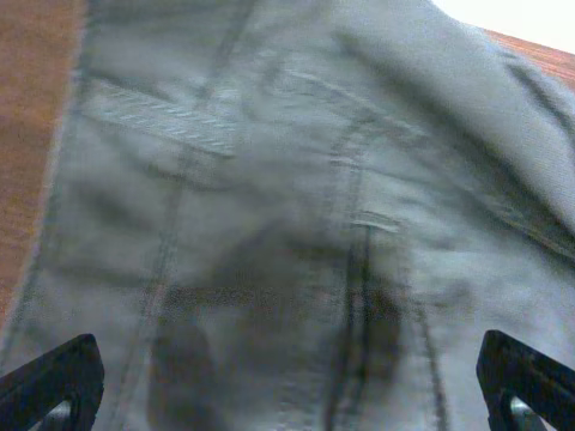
### Which one's further back, the surface at 321,377 or the shorts at 327,180?
the shorts at 327,180

### How far off is the surface at 265,146 from whoever took this picture?
19.8cm

### The surface at 377,89 from the shorts at 327,180, distance?
6.4cm

### What's the z-distance of the surface at 283,115 from the camera?
20.7cm

### For the surface at 151,390 and the surface at 443,128, whose distance to the camera is larger?
the surface at 443,128

### From where this photo was taken, how far away is the surface at 30,34?
20.6cm

### Could you estimate how far the surface at 377,89 is from the camera?
21.6cm

### Calculate the distance from the surface at 265,146 to the surface at 443,128.
9.8cm

